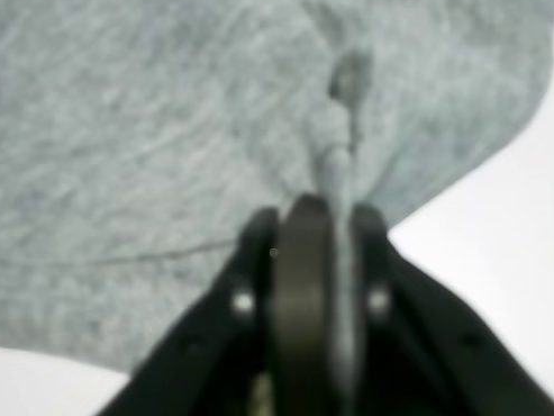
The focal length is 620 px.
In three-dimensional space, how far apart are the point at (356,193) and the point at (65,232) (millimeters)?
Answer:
roughly 57 millimeters
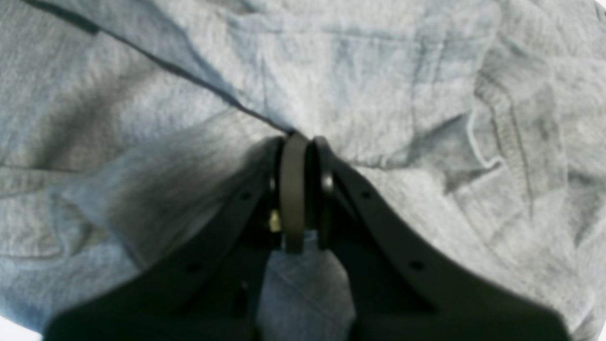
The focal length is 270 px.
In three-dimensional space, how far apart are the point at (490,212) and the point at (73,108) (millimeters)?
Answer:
roughly 200 millimeters
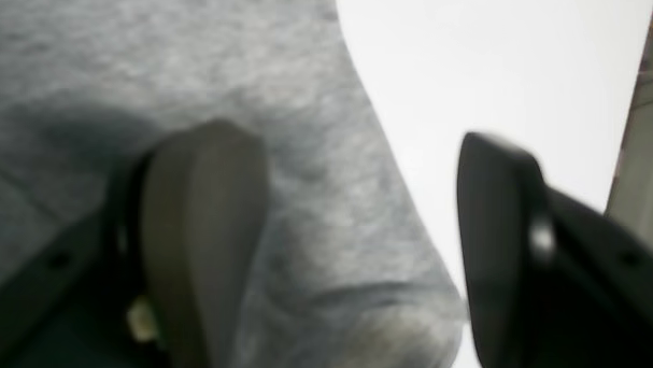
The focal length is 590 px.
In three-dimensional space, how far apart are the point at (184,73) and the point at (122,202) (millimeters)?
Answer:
roughly 73 millimeters
